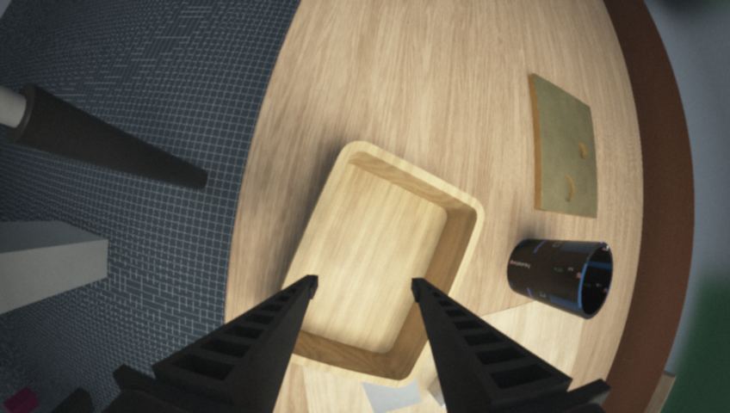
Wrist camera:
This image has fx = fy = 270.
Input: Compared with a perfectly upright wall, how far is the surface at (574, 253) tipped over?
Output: about 1 deg
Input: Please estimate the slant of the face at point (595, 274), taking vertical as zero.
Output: about 1 deg
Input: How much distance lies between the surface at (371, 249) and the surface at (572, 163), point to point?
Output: about 31.5 cm
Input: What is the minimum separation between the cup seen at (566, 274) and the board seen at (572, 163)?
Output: about 3.7 cm
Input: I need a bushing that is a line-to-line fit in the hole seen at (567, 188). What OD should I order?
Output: about 3.7 cm
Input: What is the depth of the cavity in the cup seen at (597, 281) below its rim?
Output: about 10.2 cm
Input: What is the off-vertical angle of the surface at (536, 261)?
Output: about 2 deg
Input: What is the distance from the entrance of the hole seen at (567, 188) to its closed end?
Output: about 0.4 cm
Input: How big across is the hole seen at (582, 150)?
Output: about 2.7 cm
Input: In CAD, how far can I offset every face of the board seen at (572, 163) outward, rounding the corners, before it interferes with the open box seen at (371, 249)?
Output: about 13.2 cm
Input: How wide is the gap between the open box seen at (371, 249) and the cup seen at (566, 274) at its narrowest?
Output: about 9.7 cm
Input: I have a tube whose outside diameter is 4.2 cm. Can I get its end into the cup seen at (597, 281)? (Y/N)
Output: Y
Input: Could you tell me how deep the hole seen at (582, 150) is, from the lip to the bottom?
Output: about 0.6 cm
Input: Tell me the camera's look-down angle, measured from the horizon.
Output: about 77 deg
